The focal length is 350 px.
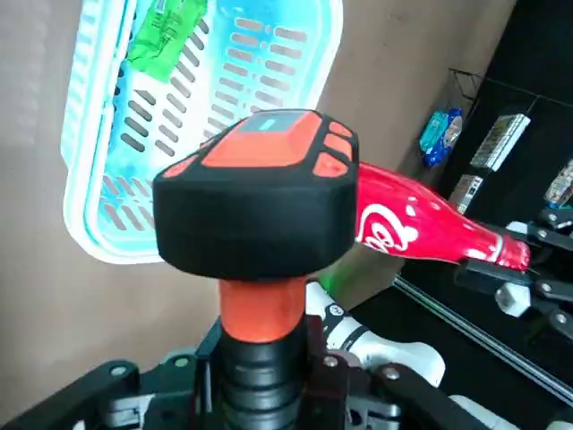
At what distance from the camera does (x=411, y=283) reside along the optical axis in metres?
1.475

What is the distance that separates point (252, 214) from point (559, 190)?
1.007 meters

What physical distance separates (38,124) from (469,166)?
1.021 meters

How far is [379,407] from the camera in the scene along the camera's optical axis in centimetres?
9.5

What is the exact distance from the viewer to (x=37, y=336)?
492 millimetres

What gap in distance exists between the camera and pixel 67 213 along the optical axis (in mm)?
281

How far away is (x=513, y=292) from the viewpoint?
0.969 feet

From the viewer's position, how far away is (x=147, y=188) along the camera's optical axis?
469 millimetres

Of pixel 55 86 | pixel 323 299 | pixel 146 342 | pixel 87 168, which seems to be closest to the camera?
pixel 87 168

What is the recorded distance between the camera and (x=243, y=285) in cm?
10.6

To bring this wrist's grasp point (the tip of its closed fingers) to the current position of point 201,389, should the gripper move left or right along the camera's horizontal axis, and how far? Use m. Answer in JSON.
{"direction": "left", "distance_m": 0.018}

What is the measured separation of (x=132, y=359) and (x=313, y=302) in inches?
18.08

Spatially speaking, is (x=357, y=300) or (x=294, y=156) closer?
(x=294, y=156)

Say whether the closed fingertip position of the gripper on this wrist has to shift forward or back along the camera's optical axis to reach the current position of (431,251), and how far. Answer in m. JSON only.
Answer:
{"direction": "forward", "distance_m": 0.150}

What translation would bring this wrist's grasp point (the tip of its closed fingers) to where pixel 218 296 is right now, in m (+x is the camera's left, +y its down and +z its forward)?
(0.138, 0.110, 0.570)

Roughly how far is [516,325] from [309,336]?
53.44 inches

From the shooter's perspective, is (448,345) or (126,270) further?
(448,345)

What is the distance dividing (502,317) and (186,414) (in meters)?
1.416

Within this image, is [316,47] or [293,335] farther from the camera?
[316,47]

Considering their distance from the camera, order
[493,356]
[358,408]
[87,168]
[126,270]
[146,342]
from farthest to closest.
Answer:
[493,356], [146,342], [126,270], [87,168], [358,408]

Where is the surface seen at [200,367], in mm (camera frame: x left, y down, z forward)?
(27, 46, 108)

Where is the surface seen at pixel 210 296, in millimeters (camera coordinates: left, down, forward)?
(158, 157, 709)

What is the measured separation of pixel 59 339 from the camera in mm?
519

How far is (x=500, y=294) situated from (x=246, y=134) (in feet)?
0.952

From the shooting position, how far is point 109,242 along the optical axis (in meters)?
0.310

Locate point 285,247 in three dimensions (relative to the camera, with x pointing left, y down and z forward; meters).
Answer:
(0.001, 0.007, 0.086)

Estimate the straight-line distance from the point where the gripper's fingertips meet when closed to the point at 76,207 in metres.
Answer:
0.213
